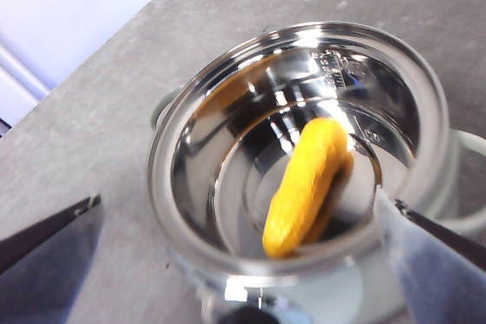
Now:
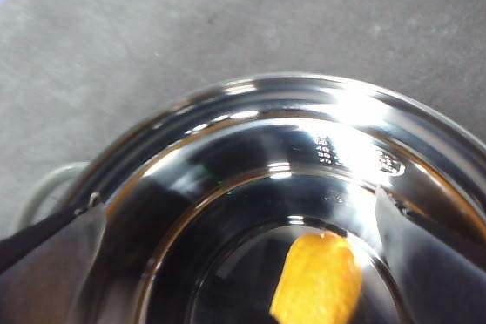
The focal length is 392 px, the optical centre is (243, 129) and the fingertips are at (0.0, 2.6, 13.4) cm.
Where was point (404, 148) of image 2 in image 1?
[353, 50]
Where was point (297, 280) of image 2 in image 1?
[307, 134]
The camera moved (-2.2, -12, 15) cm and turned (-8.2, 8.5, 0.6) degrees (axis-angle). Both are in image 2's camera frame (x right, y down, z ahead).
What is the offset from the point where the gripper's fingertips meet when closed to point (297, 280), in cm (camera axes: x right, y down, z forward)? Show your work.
In image 1: (307, 134)
Lens distortion: small
With the camera's turn undone = (307, 134) rotated by (8.2, -8.5, -0.6) degrees = (248, 77)
Disparity in y = 77 - 280 = -203 px
Pixels from centre = 77 - 129 = -52 px
Depth = (focal length * move down - pixels from centre * move ahead) / disparity = (392 * (-12) - (-52) * 15) / (-203) = (-4704 - (-780)) / (-203) = -3924 / (-203) = 19.3 cm
Right of the camera = (x - centre x) * depth / focal length = (297 - 243) * 19.3 / 392 = 2.7 cm
Down from the camera = (y - centre y) * depth / focal length = (280 - 129) * 19.3 / 392 = 7.4 cm
From the fingertips = (right, down, depth) - fingertips = (2.7, 7.4, 19.3) - (0.0, 2.6, 13.4) = (2.7, 4.8, 5.9) cm
Would closing now pinch that exact spot? no
